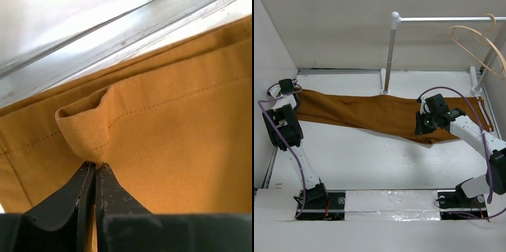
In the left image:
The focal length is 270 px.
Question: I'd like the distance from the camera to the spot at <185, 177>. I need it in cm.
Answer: Around 16.7cm.

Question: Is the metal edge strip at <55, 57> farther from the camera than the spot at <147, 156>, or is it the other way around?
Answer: The metal edge strip at <55, 57>.

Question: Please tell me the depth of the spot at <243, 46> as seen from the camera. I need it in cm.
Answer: Around 16.4cm.

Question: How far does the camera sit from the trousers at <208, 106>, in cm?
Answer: Around 16.4cm.

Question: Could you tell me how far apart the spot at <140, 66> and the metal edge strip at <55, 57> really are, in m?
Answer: Around 0.067m.

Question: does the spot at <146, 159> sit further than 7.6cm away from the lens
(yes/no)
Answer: Yes.

